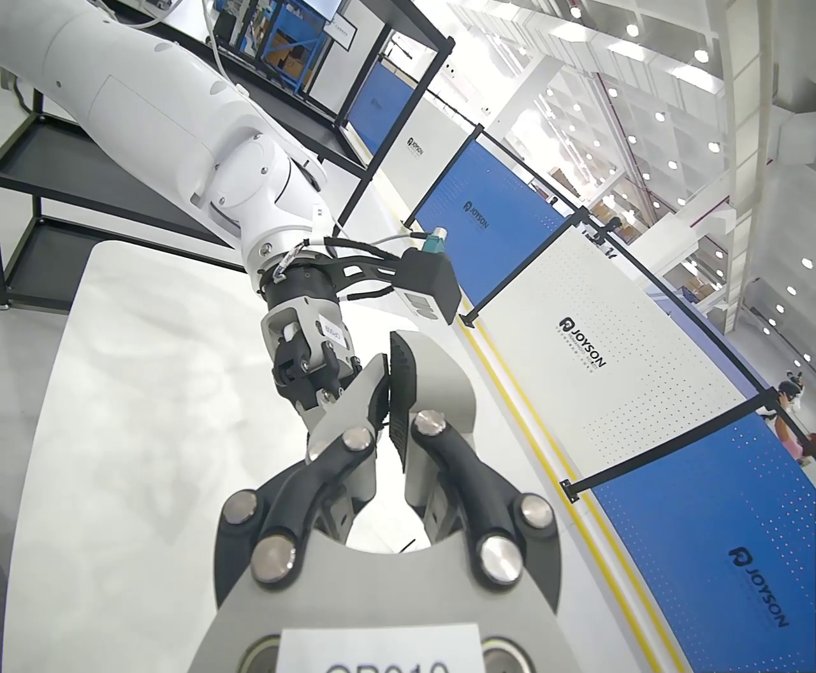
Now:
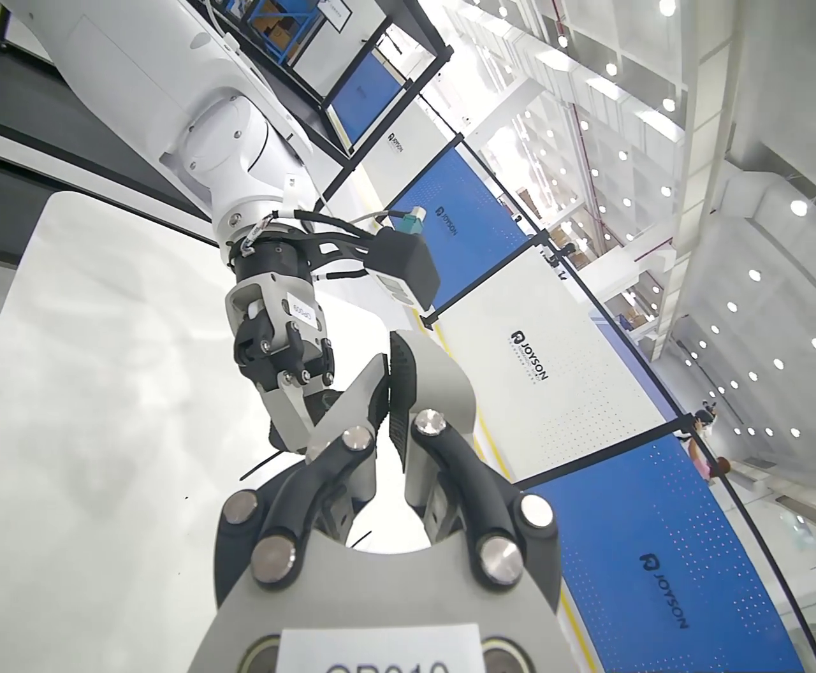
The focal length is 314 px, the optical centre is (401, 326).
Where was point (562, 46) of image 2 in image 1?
[576, 17]
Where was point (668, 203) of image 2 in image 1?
[718, 159]
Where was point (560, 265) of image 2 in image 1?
[606, 242]
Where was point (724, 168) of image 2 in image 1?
[774, 113]
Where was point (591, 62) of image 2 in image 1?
[610, 27]
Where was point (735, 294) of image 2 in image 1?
[808, 249]
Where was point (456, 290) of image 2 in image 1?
[495, 284]
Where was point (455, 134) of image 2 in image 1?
[474, 126]
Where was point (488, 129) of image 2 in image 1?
[510, 115]
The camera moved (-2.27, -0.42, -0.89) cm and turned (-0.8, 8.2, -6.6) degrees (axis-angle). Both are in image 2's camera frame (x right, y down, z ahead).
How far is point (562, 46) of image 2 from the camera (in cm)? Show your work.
Match in image 1: (576, 17)
Lens distortion: too large to triangulate
Depth ~ 389.7 cm
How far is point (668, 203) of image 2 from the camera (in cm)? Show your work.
Match in image 1: (718, 159)
Lens distortion: too large to triangulate
Depth ~ 438.7 cm
